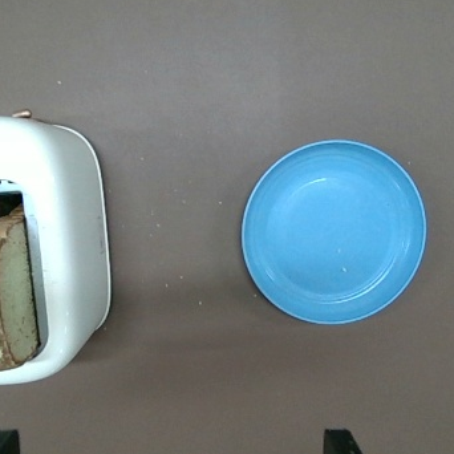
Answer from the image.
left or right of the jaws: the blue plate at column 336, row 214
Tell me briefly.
Looks like right.
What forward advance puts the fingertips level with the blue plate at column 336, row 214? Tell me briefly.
The blue plate at column 336, row 214 is 40.5 centimetres ahead.
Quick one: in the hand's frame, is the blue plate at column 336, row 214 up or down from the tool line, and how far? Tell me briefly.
Nudge it 6.1 centimetres up.
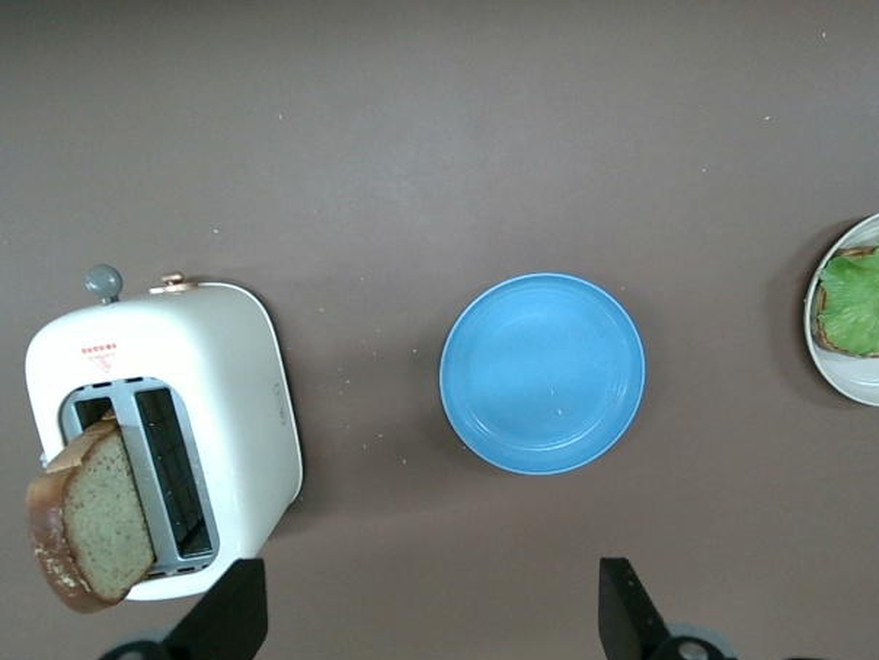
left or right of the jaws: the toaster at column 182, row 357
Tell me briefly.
Looks like left.
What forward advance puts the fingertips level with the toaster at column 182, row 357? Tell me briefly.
The toaster at column 182, row 357 is 22.4 centimetres ahead.
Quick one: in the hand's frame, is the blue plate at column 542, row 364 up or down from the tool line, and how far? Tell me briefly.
Nudge it 1.9 centimetres up.
